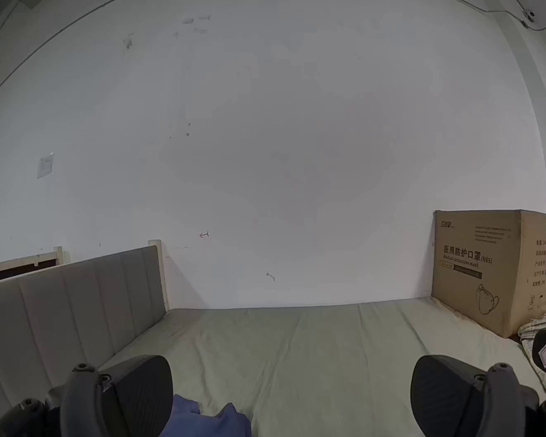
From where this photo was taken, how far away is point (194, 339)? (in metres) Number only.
0.795
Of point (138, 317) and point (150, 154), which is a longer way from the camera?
point (150, 154)
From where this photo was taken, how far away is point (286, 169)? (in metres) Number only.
1.157
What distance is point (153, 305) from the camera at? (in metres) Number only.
0.986
